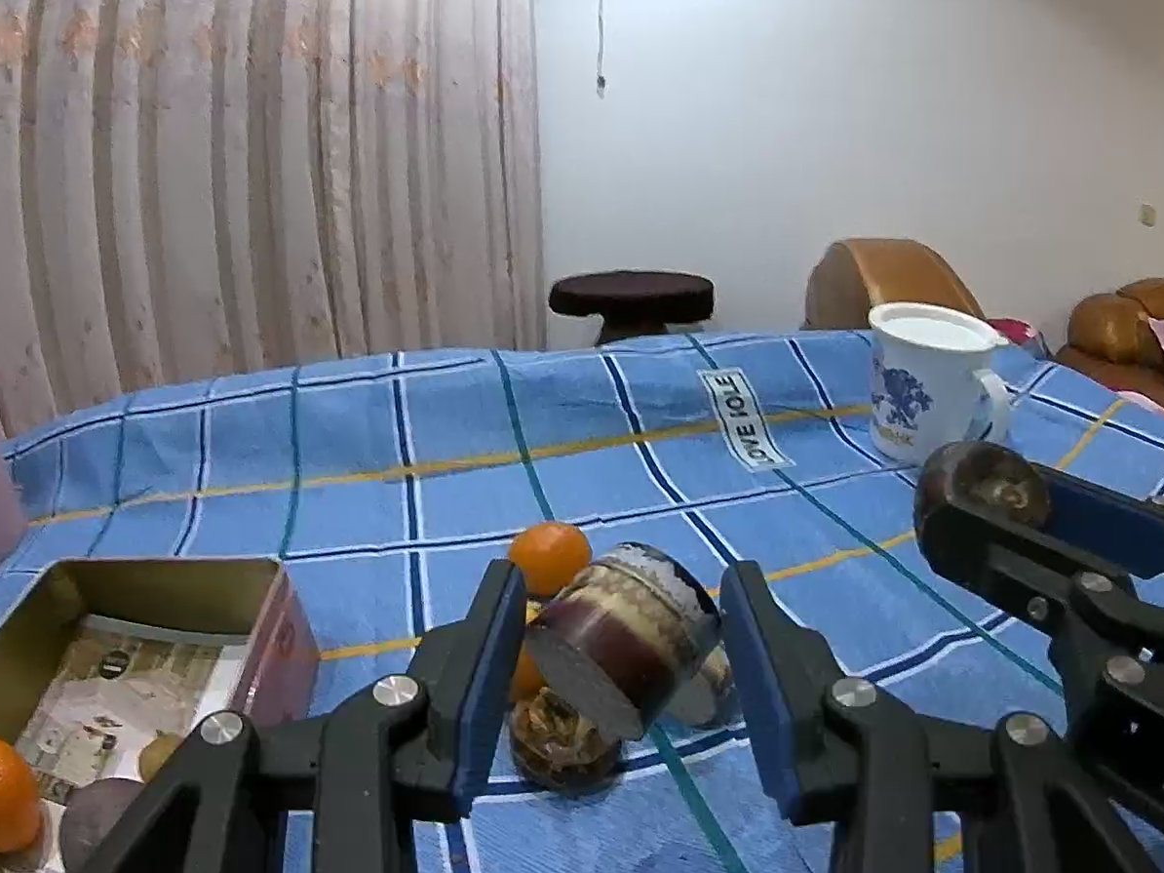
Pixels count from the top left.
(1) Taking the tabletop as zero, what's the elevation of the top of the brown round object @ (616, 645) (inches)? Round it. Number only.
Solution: 4
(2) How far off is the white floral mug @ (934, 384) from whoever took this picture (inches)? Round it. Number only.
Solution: 14
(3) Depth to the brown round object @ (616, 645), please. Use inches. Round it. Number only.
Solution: 4
